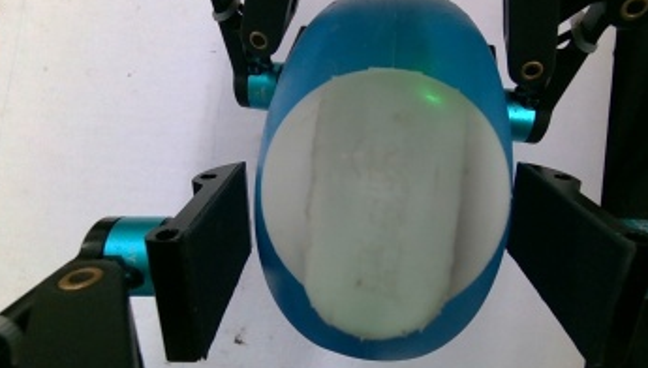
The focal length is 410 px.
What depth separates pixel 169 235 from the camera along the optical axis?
0.08 meters

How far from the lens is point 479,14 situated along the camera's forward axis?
31.4cm

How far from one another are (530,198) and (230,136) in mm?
259

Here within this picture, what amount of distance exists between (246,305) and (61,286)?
261 millimetres

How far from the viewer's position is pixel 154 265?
74 mm

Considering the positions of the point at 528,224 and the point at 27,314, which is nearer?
the point at 27,314

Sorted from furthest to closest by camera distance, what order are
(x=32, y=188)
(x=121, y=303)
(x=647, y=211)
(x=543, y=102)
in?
(x=32, y=188) > (x=647, y=211) > (x=543, y=102) > (x=121, y=303)

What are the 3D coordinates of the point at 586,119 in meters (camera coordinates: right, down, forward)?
(0.202, -0.050, 0.301)

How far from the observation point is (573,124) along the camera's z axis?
30.2 centimetres

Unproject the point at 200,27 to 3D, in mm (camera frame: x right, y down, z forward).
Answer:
(-100, -127, 334)

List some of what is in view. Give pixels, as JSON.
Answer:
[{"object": "bottle", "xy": [387, 29]}, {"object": "cap", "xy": [382, 211]}]

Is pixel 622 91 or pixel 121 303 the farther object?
pixel 622 91

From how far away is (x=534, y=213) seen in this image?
0.329 ft

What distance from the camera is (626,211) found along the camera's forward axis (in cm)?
30.1

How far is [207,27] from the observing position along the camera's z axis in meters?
0.33

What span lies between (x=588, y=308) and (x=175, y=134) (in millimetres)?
311

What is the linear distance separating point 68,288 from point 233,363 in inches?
10.87

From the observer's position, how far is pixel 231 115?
32.7cm
